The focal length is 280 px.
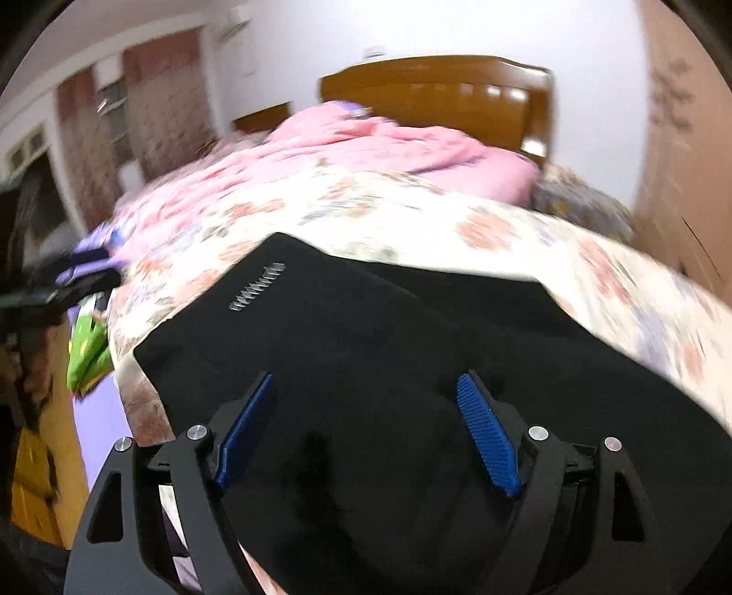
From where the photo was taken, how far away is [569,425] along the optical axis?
0.435 ft

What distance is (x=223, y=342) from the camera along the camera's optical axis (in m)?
0.201

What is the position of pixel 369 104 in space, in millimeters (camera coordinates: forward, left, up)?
(1619, -15, 1389)

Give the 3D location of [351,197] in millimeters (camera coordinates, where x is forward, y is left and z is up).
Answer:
(490, 28, 192)

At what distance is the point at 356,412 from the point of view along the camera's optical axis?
0.152 m

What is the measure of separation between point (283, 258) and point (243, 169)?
104.7 centimetres

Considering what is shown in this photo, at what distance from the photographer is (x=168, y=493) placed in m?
0.136

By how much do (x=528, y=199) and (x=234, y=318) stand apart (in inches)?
48.30

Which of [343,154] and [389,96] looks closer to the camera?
[343,154]

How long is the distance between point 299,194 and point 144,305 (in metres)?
0.384

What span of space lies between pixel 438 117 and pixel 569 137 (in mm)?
794

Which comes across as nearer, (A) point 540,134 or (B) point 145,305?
(B) point 145,305

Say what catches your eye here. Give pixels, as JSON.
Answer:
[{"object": "black pants", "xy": [411, 375]}]

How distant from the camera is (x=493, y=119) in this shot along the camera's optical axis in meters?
1.185

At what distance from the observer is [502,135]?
120.1 centimetres

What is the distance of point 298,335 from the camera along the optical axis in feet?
0.652

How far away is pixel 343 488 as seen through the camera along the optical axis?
12.2 centimetres

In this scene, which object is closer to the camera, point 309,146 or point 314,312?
point 314,312
